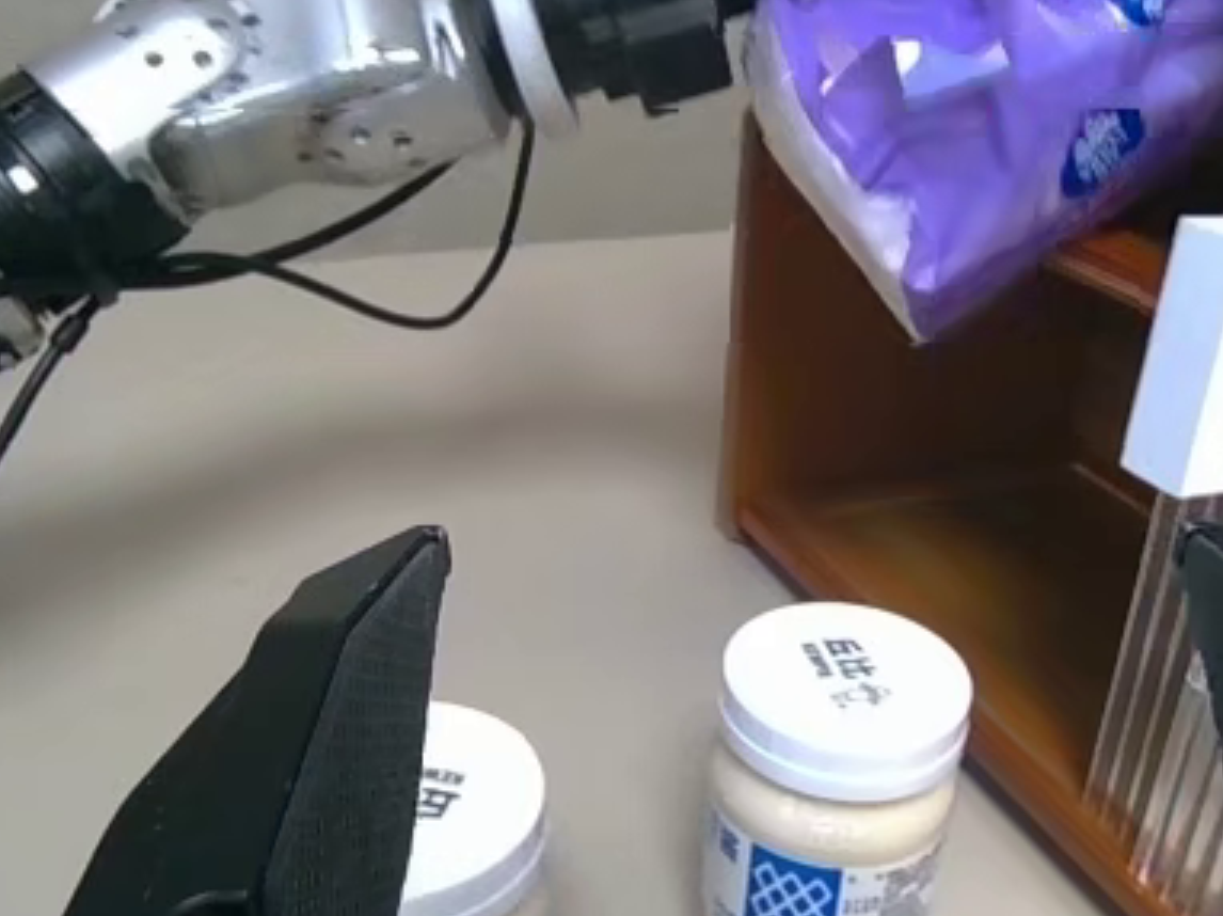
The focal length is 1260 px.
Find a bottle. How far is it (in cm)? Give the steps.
Location: (846, 703)
Endpoints: (708, 814), (940, 843)
Size in the image = √((940 - 708)² + (843 - 814)²) = 234 px
Physical size ≈ 5.0 cm
Depth = focal length × physical size / size in the image = 1260 × 5.0 / 234 = 26.9 cm
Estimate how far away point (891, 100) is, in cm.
30.6
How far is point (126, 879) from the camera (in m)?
0.067
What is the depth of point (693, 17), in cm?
33.7
